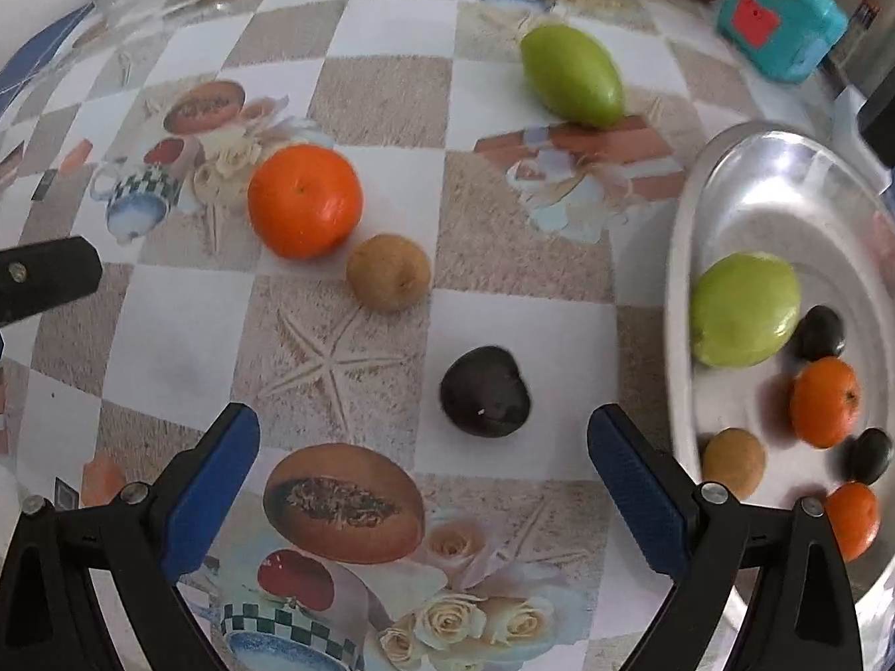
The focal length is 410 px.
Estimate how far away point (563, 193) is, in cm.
15.3
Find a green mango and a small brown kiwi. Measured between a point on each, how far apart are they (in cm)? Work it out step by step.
Green mango: at (571, 72), depth ~ 14.1 cm
Small brown kiwi: at (387, 272), depth ~ 12.4 cm
Gap in the image plane ~ 11.1 cm
Depth gap = 14.1 - 12.4 = 1.7 cm
Straight-line distance = sqrt(gap in the image plane**2 + depth gap**2) = sqrt(11.1**2 + 1.7**2) = 11.2 cm
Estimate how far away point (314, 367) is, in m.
0.134
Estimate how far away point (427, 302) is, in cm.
14.0
